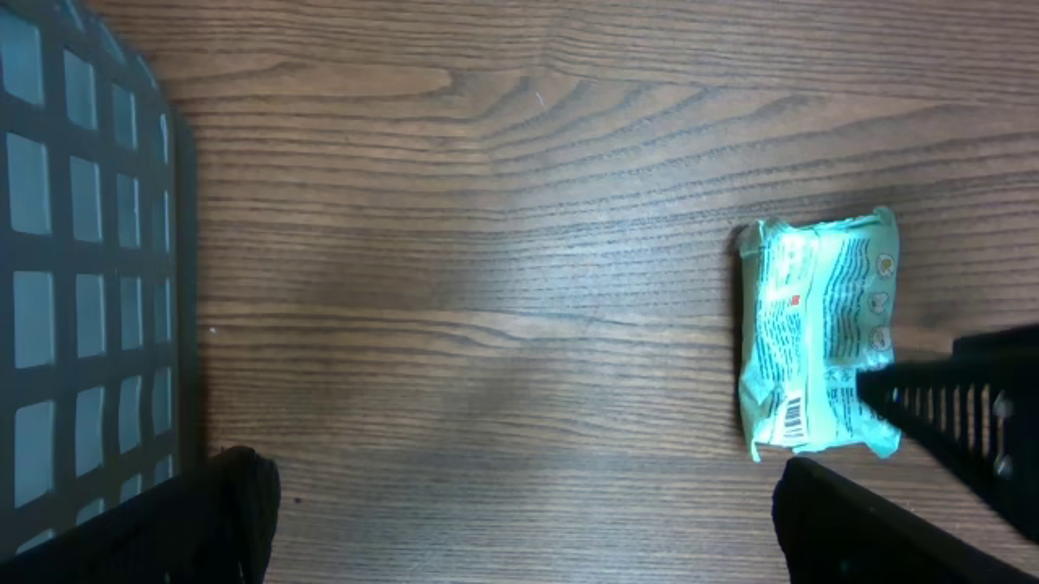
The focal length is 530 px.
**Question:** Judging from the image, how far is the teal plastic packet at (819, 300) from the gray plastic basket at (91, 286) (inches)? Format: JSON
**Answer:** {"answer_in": 11.5}

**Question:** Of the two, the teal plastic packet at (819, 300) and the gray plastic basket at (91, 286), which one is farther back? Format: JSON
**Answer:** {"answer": "teal plastic packet"}

